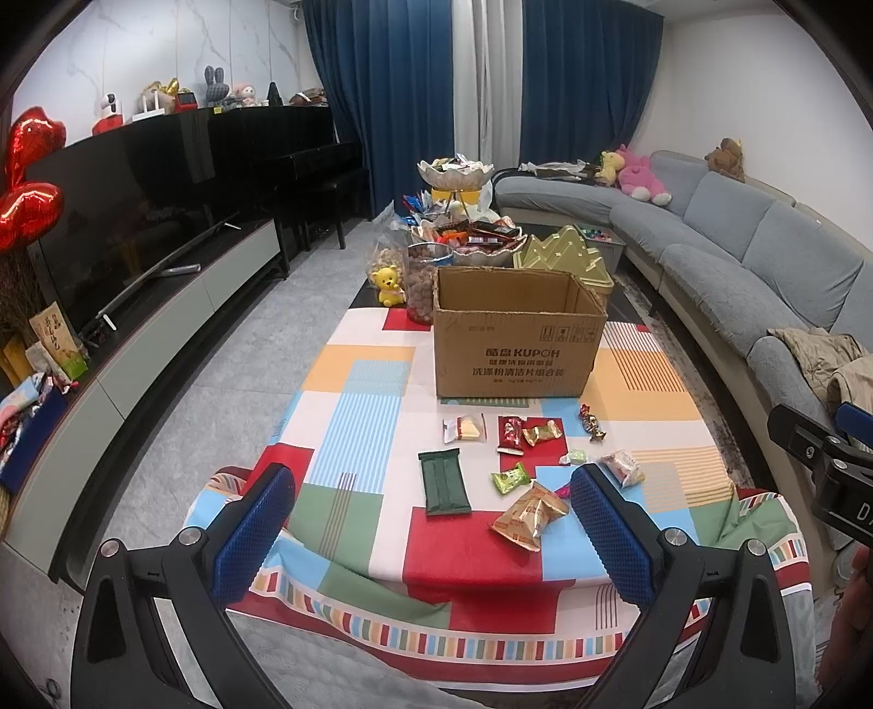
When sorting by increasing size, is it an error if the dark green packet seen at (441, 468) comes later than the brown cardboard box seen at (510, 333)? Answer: yes
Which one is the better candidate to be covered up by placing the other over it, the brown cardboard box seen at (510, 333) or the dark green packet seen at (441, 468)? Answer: the dark green packet
